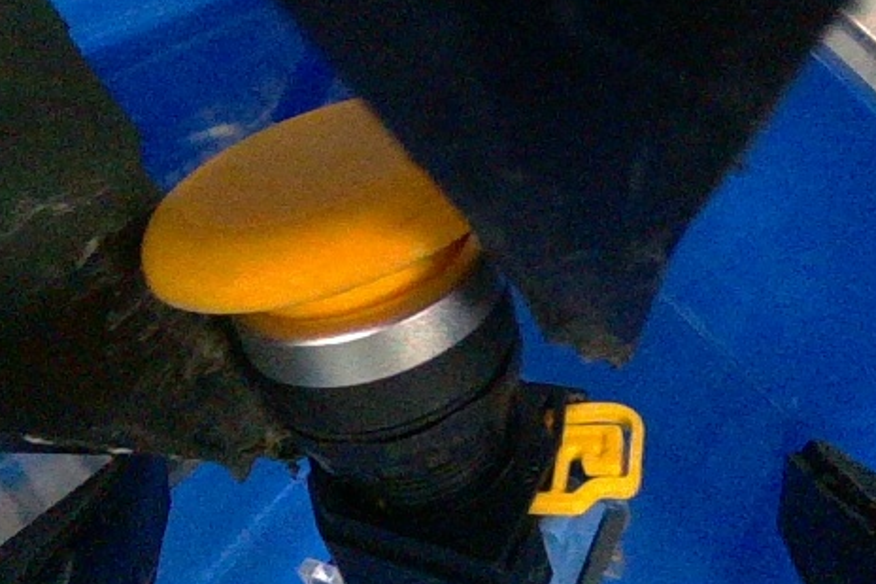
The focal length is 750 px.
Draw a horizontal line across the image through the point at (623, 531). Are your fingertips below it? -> no
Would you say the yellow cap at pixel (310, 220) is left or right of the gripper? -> left
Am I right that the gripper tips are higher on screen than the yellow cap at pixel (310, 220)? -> no
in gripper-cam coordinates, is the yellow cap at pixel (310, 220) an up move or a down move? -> up
